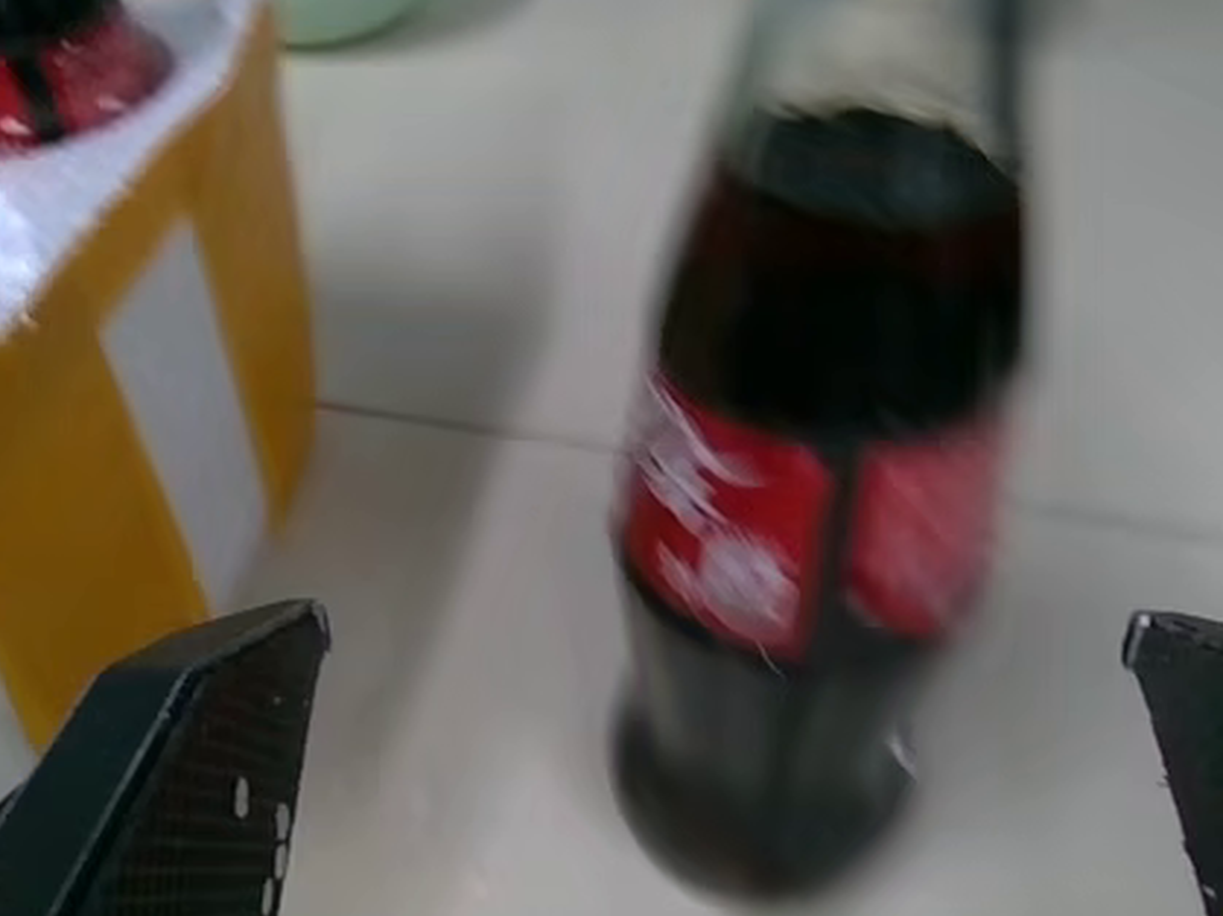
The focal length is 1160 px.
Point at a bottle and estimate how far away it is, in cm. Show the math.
Pixel: (815, 436)
Edges: (651, 355), (1006, 407)
Apparent span = √((1006 - 651)² + (407 - 355)²) = 359 px
Physical span ≈ 4.7 cm
Depth = focal length · physical span / apparent span = 1160 · 4.7 / 359 = 15.2 cm
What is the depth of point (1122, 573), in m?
0.272
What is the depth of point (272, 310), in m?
0.261
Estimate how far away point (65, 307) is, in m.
0.182
